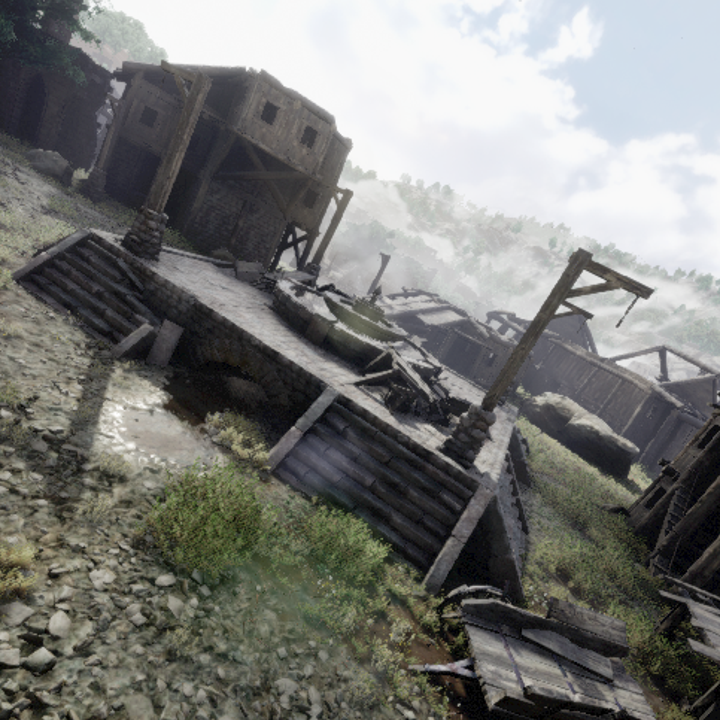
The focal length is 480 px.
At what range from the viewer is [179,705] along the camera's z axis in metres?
4.31

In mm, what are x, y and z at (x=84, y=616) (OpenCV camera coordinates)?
(-2820, 2624, 4647)

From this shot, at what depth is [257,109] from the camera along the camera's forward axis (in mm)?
24612

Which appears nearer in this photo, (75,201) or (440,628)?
(440,628)

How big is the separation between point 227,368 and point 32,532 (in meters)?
7.77

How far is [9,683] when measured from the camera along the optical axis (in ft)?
12.4

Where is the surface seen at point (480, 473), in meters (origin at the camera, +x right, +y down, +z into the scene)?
(2.57, 2.44, 10.18)

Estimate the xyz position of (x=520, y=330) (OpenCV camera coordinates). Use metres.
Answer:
(13.91, -2.49, 42.13)

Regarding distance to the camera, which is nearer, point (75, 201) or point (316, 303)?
point (316, 303)

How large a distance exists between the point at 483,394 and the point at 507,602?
13.3 meters

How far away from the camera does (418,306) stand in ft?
115

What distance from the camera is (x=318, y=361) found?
12.0m

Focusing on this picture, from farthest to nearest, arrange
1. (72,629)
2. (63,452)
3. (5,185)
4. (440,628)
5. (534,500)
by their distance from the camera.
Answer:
(5,185) > (534,500) > (440,628) > (63,452) > (72,629)

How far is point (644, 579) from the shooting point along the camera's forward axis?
43.4ft

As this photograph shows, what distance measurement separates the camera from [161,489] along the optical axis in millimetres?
7007

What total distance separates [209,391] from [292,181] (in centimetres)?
2108

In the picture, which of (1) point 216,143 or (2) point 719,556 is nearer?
(2) point 719,556

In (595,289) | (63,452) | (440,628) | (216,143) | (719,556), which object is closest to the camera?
(63,452)

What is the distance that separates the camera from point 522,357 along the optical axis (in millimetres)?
9728

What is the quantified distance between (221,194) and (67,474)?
23999 millimetres

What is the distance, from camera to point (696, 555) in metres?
16.3

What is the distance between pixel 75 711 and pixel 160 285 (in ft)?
31.4

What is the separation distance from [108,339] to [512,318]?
38.8 m
